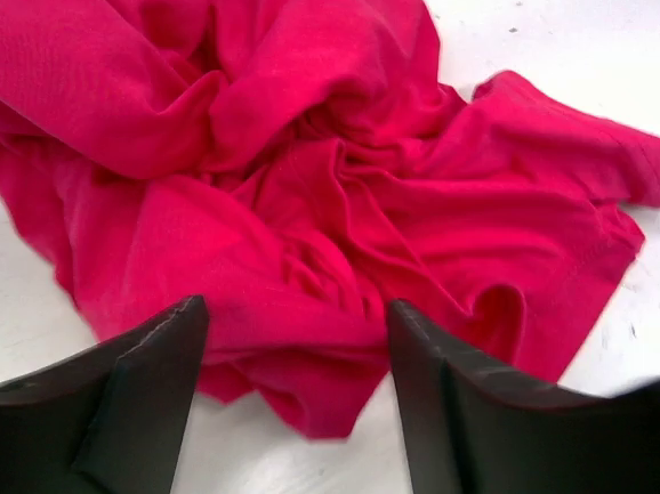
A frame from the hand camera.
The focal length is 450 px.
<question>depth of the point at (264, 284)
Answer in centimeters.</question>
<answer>~16.0 cm</answer>
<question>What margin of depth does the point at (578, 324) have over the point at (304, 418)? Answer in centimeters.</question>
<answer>~7.9 cm</answer>
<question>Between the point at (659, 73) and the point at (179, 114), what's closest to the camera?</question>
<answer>The point at (179, 114)</answer>
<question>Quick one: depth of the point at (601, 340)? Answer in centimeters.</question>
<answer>~25.5 cm</answer>
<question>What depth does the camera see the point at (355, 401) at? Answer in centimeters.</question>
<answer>~16.1 cm</answer>
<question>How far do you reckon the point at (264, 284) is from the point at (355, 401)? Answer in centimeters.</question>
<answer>~5.3 cm</answer>
